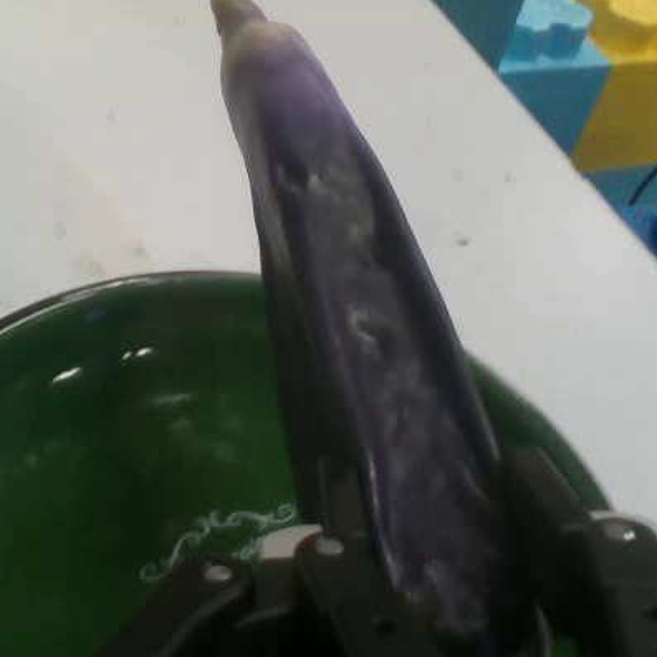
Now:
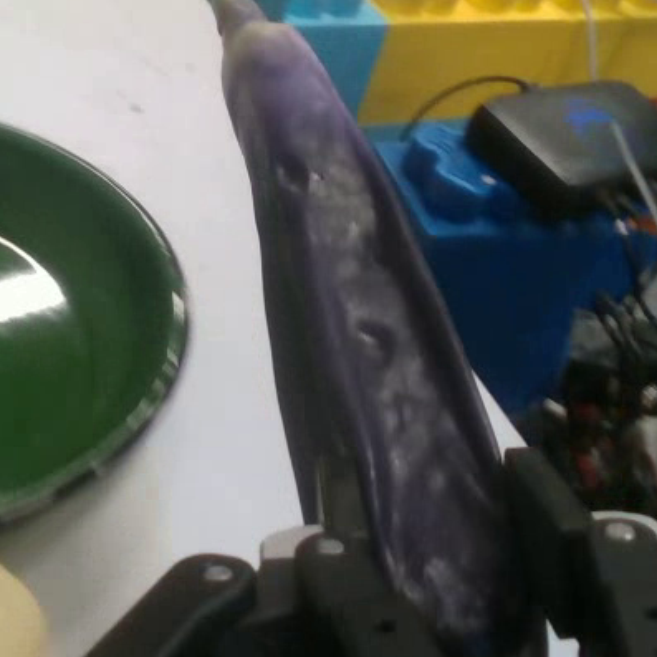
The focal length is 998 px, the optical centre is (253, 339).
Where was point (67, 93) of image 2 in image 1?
hidden
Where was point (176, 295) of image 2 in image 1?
hidden
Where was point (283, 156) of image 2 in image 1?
moved
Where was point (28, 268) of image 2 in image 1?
hidden
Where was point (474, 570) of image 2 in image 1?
moved
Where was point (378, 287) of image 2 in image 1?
moved
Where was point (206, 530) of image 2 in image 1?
out of view
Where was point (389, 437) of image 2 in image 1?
moved
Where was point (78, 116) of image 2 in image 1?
hidden
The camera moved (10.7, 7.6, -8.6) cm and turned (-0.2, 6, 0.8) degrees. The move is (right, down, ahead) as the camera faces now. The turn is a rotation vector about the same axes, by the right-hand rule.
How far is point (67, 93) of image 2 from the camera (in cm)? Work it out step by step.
Same point in image 1: hidden, so can't triangulate
Depth by eye ≈ 52.4 cm
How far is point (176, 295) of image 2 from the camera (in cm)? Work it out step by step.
Same point in image 1: hidden, so can't triangulate
Depth by eye ≈ 38.5 cm
